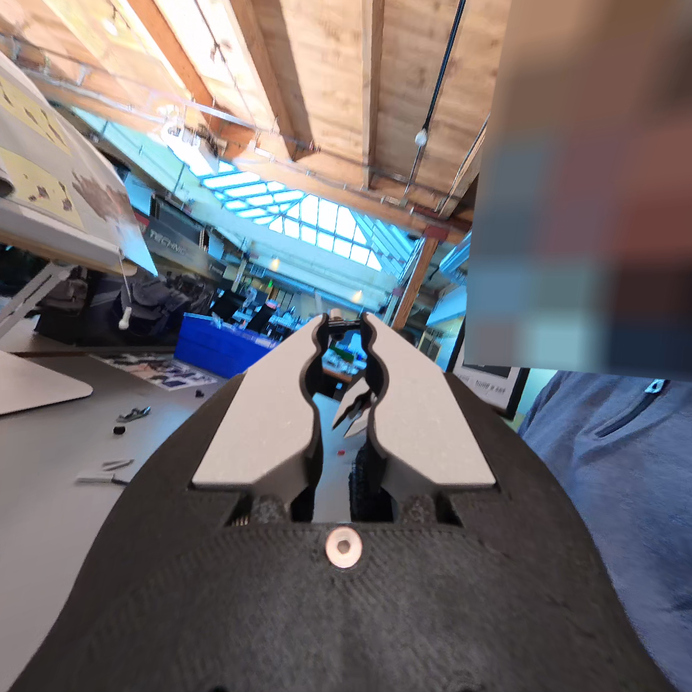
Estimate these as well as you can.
For this image, determine the depth of point <231, 415>.
A) 5.3 cm B) 7.9 cm
B) 7.9 cm
distance from point <209, 354> to point <602, 582>?
A) 42.6 cm B) 70.2 cm
B) 70.2 cm
Quick one: depth of point <365, 325>?
A) 5.7 cm B) 12.3 cm
B) 12.3 cm
What depth does the camera see point <315, 518> at?
A) 29.5 cm B) 14.9 cm C) 58.3 cm D) 7.6 cm
A) 29.5 cm
What's the distance to point <4, 295> from the camera position?
A) 284.0 cm B) 130.3 cm C) 1348.9 cm D) 619.0 cm
A) 284.0 cm
